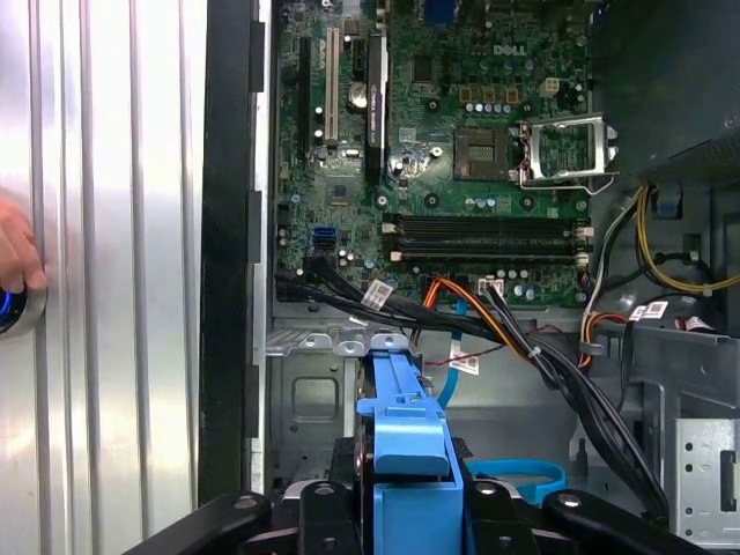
i need the depth for the ribbed table
Give it in centimeters. A rough figure will do. Say it as you would aloud.

thirty-seven centimetres

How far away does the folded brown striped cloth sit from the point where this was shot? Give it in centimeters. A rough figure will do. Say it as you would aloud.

not in the image

